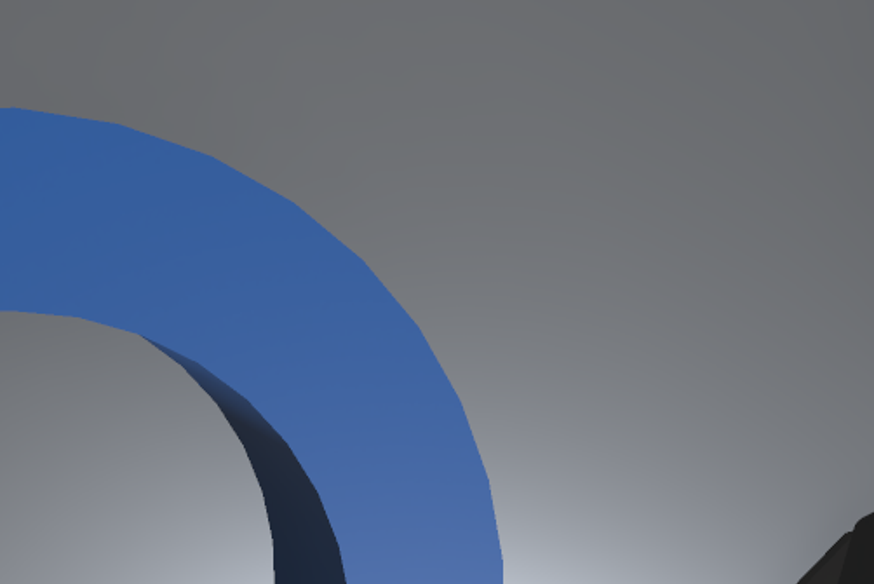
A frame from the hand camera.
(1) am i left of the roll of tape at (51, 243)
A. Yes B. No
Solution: B
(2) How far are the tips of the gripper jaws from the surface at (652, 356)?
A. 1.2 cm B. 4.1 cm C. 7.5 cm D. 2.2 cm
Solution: C
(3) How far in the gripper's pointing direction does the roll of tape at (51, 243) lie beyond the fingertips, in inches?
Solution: 0.7 in
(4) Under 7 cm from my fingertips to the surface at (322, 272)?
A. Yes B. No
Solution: A
